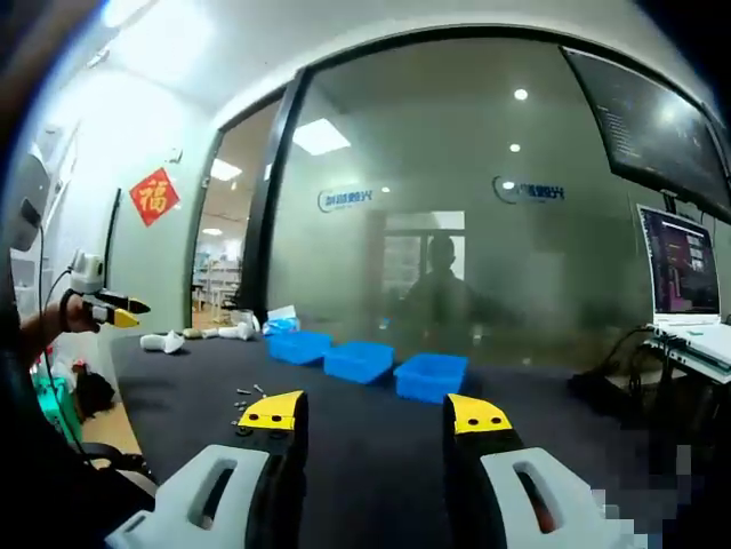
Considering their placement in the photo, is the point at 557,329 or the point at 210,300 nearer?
the point at 557,329

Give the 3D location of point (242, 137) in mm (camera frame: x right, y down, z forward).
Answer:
(-1010, -1088, 1378)

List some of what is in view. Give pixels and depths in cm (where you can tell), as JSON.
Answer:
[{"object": "small hardware", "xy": [243, 391], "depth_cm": 34.6}, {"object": "laptop", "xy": [685, 275]}]

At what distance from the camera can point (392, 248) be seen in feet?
2.545

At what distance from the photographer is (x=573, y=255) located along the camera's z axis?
0.529m

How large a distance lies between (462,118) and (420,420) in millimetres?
908

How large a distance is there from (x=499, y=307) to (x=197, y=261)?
6.313 feet

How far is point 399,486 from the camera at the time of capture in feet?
0.581

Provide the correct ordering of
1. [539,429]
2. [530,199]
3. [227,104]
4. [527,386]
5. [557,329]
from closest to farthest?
1. [539,429]
2. [527,386]
3. [557,329]
4. [530,199]
5. [227,104]

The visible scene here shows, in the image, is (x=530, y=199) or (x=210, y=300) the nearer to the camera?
(x=530, y=199)

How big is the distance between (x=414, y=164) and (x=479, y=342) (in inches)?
24.24

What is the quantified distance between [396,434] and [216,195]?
191.2 cm

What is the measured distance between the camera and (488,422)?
0.073m

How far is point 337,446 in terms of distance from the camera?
245 millimetres

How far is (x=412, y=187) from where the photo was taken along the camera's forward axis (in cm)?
75.5

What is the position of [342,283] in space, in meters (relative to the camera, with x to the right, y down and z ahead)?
(-0.123, 0.003, 0.850)

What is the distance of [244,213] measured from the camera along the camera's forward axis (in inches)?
53.60

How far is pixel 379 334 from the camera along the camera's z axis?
0.782 m
